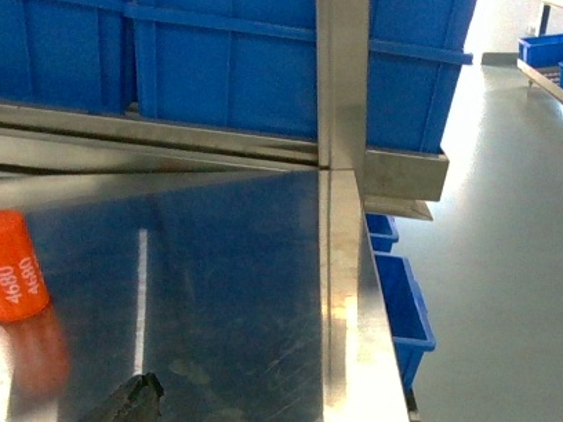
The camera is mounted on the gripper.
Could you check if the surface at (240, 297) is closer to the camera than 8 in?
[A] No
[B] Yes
[A]
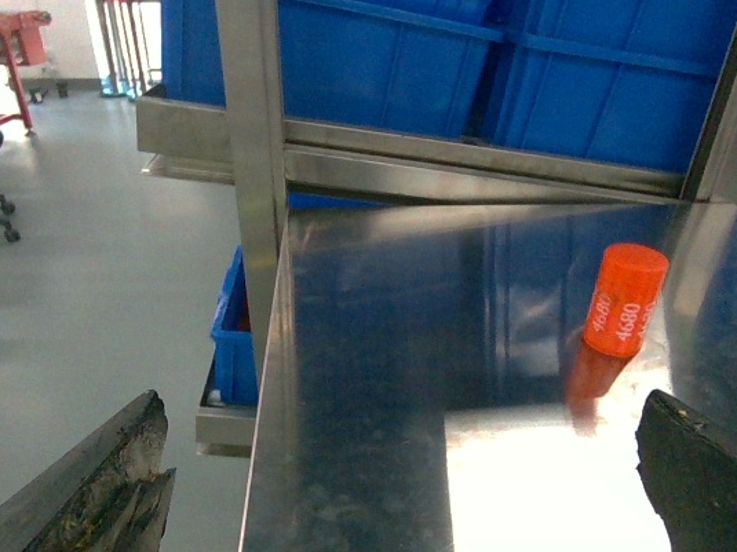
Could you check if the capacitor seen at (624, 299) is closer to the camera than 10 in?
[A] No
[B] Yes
[A]
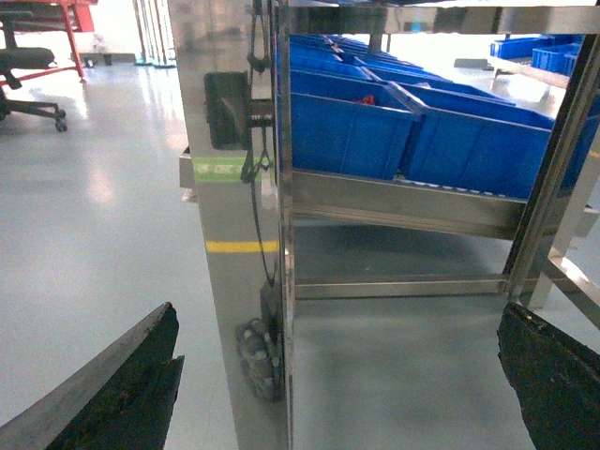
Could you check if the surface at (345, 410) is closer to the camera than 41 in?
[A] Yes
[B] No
[A]
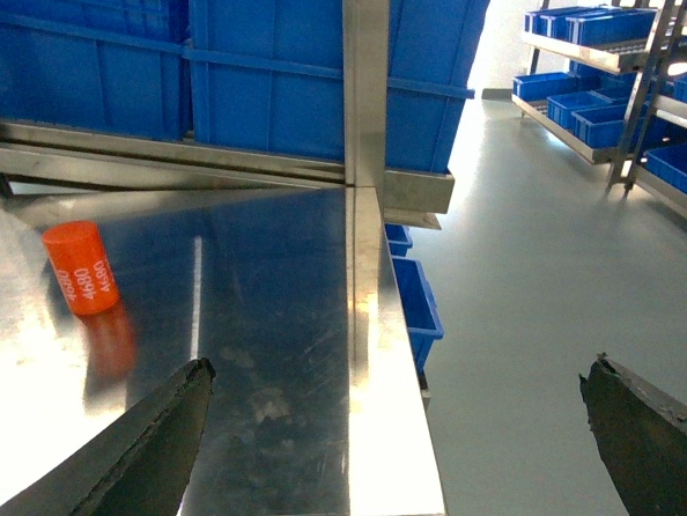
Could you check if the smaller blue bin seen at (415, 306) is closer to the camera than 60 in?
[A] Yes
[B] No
[A]
